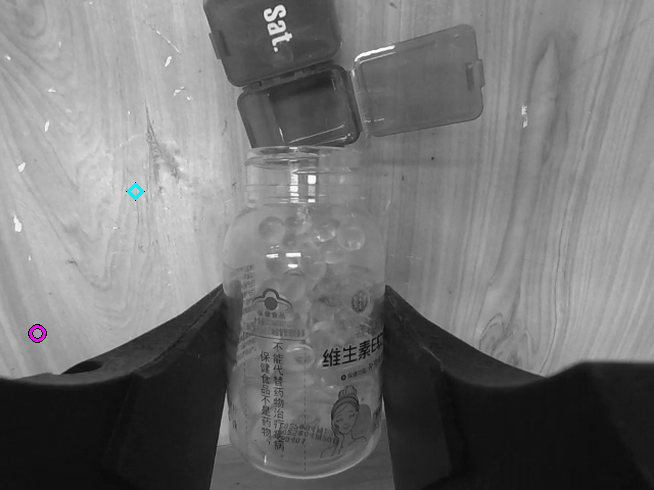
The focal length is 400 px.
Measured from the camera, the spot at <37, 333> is 0.190 meters away.
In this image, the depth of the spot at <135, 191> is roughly 0.165 meters.
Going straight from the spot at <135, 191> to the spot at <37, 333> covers 0.092 meters.
